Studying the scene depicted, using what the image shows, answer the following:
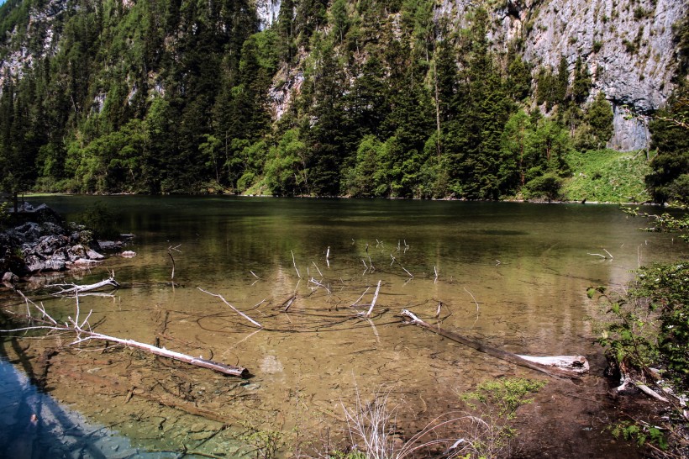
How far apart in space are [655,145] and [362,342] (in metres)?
60.1

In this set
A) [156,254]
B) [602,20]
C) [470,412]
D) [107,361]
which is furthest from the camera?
[602,20]

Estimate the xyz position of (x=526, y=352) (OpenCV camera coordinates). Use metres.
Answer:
(3.45, 2.34, 8.20)

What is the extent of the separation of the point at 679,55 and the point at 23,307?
8117cm

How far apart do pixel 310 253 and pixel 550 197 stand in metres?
51.9

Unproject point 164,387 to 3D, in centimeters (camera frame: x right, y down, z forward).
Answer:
(-287, 251, 688)

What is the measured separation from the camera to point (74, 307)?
38.1 feet

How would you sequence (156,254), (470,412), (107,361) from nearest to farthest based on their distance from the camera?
(470,412)
(107,361)
(156,254)

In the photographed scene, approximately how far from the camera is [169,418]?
5.96m

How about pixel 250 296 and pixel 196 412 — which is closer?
pixel 196 412

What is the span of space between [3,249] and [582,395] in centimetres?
1910

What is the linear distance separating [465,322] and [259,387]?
5284 mm

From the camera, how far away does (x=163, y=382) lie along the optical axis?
7031 mm

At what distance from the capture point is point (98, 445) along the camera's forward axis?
5.34 metres

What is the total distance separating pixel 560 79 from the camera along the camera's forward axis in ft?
245

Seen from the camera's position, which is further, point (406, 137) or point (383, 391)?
point (406, 137)

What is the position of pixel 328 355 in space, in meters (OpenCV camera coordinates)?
(-0.29, 2.38, 8.19)

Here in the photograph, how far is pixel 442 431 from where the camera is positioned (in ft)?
18.0

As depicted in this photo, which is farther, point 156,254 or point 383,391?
point 156,254

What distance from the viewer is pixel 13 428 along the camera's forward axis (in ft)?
18.9

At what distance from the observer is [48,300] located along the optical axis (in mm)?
12430

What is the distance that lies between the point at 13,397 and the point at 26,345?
8.86ft

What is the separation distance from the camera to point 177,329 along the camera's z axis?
973cm
